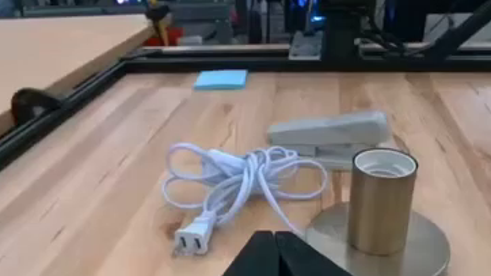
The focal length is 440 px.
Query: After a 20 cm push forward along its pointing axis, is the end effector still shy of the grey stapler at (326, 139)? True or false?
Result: True
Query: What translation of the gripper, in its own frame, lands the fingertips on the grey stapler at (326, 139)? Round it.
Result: Right by 7 cm, down by 5 cm and forward by 30 cm
